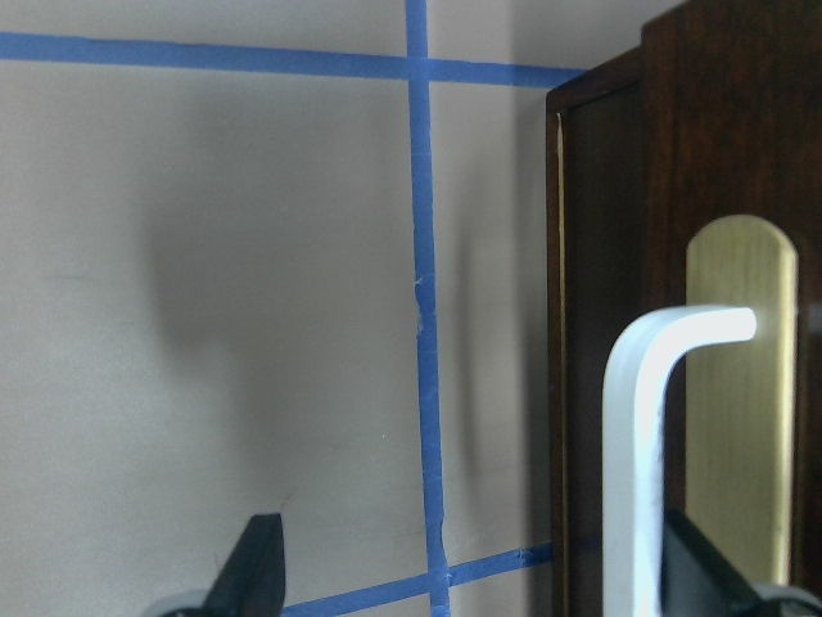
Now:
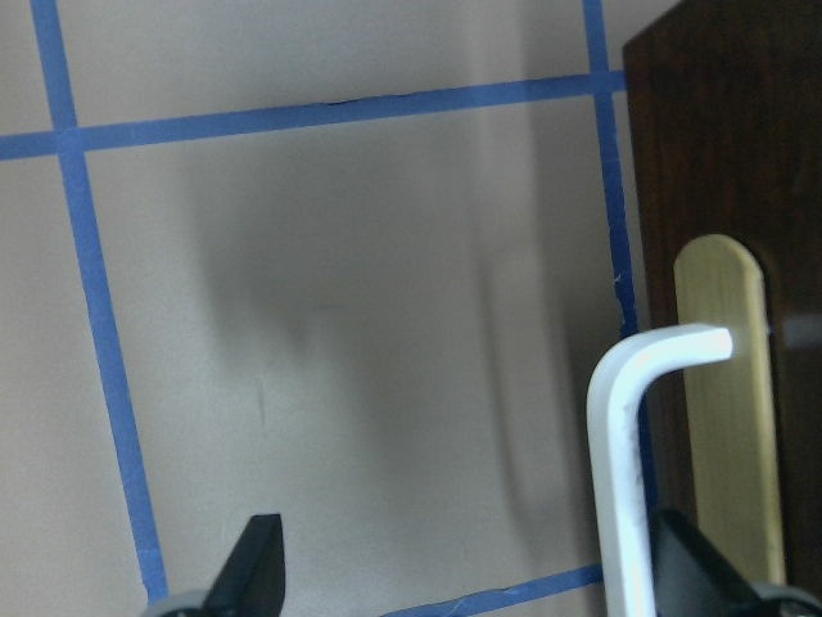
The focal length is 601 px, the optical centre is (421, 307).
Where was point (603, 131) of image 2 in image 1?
[415, 121]
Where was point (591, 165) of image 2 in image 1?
[399, 155]
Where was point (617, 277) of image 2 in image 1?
[418, 279]
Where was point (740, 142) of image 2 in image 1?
moved
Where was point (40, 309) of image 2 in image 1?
out of view
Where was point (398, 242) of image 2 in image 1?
[166, 213]
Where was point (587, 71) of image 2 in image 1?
[403, 54]
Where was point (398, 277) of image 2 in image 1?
[163, 253]
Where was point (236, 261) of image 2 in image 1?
out of view
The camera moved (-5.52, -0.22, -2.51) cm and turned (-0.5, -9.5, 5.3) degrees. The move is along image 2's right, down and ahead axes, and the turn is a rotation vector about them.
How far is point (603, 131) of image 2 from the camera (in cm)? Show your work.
Match in image 1: (415, 121)
Lens distortion: small
Without the rotation = (415, 121) rotated by (0.5, 9.5, -5.3) degrees = (498, 110)
Shift in x = 498 - 603 = -105 px
Pixels from centre = 498 - 421 = 77 px
Depth = (focal length · move right - pixels from centre · move ahead) / shift = (601 · (-5.52) - 77 · (-2.51)) / (-105) = (-3317.52 - (-193.27)) / (-105) = -3124.25 / (-105) = 29.8 cm
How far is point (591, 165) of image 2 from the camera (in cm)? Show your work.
Match in image 1: (399, 155)
Lens distortion: small
Without the rotation = (399, 155) rotated by (0.5, 9.5, -5.3) degrees = (485, 147)
Shift in x = 485 - 591 = -106 px
Pixels from centre = 485 - 421 = 64 px
Depth = (focal length · move right - pixels from centre · move ahead) / shift = (601 · (-5.52) - 64 · (-2.51)) / (-106) = (-3317.52 - (-160.64)) / (-106) = -3156.88 / (-106) = 29.8 cm
